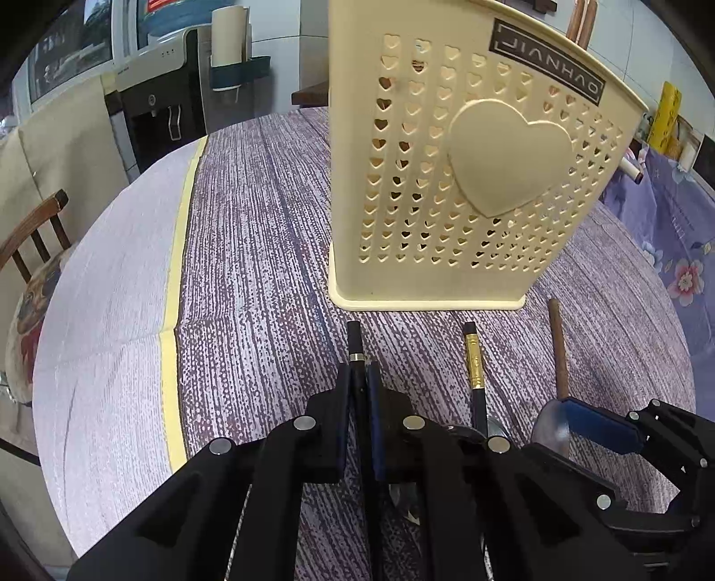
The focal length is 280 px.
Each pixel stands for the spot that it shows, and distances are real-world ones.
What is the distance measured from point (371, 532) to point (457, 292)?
0.434 ft

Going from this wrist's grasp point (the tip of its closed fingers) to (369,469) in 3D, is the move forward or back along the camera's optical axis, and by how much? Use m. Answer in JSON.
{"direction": "back", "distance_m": 0.029}

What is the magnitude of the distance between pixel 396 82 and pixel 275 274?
13.1cm

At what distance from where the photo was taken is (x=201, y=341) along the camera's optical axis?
134 mm

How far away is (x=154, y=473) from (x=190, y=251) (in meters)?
0.152

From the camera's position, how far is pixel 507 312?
163mm

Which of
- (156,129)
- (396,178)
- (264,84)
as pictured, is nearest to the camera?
(396,178)

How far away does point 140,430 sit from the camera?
3.84 inches

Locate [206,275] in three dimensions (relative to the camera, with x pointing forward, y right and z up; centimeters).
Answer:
(16.2, -10.1, 1.6)

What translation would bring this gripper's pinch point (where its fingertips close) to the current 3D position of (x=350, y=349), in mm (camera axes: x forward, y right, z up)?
(6, -4, 10)

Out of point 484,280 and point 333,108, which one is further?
point 484,280

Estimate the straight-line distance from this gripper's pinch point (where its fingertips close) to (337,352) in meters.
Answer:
0.015

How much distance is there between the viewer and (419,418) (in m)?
0.081

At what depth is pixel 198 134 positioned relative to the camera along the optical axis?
20.31 inches

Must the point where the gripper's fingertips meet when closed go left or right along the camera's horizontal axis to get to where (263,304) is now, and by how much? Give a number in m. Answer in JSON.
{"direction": "left", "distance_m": 0.055}

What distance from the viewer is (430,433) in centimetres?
7.3

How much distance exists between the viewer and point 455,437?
7.3cm

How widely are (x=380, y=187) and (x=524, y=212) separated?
6.7 cm

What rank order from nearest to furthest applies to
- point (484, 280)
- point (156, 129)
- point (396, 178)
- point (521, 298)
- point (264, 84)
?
point (396, 178)
point (484, 280)
point (521, 298)
point (156, 129)
point (264, 84)

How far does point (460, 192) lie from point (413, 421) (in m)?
0.085

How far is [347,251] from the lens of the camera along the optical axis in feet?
0.407

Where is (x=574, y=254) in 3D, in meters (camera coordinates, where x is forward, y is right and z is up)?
(0.214, 0.220, 0.047)

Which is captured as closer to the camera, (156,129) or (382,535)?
(382,535)

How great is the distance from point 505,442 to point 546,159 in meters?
0.102

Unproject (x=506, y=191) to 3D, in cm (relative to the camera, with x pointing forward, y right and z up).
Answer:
(9.3, 5.9, 4.4)

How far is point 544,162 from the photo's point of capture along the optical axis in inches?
3.09
